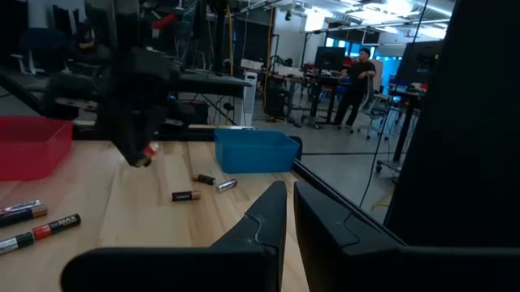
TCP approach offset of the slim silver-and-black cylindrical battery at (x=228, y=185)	36 cm
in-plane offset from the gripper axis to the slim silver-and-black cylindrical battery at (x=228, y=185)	8 cm to the left and 19 cm down
